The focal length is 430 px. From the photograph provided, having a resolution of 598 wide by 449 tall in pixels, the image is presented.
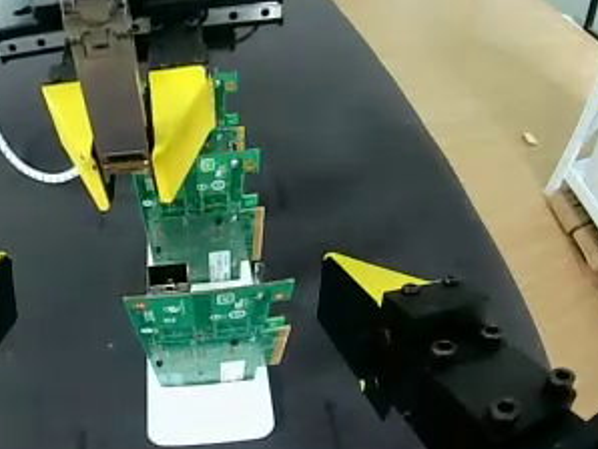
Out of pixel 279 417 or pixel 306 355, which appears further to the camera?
pixel 306 355

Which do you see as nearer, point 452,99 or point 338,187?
point 338,187

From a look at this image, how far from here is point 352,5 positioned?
2392 millimetres

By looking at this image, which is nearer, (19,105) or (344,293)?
(344,293)

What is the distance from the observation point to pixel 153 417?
245 mm

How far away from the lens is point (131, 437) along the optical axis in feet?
0.785

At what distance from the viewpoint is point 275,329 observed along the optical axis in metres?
0.190

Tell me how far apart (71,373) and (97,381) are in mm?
21

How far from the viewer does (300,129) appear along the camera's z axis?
449 mm

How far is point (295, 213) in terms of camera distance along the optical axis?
1.232 ft

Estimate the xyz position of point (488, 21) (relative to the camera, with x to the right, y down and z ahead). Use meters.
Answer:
(1.340, -1.203, 2.390)

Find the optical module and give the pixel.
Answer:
(111, 77)

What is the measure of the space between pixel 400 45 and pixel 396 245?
6.629 ft

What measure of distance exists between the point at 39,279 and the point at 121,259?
2.86 inches

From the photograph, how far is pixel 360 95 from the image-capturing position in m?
0.495

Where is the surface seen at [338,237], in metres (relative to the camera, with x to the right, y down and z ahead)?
(0.033, 0.012, 0.362)

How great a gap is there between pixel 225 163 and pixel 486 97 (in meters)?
1.943

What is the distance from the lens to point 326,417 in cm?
26.5
